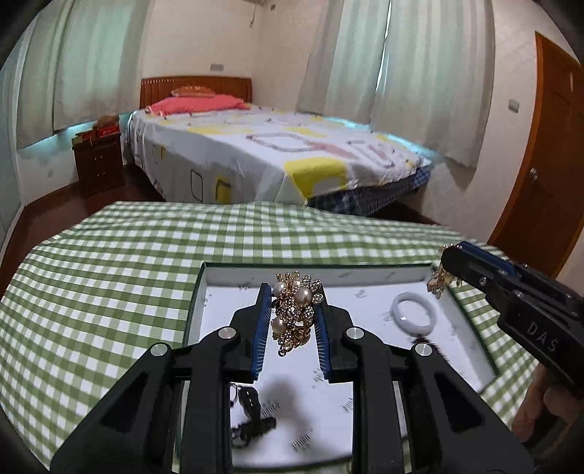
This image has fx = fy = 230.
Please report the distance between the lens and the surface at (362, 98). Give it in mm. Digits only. 1482
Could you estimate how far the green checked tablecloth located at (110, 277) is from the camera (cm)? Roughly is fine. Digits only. 23
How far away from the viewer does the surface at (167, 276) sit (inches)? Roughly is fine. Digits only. 10
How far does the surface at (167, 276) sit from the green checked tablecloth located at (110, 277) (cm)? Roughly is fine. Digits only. 9
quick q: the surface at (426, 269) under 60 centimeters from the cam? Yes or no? Yes.
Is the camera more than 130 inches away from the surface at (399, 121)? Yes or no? No.
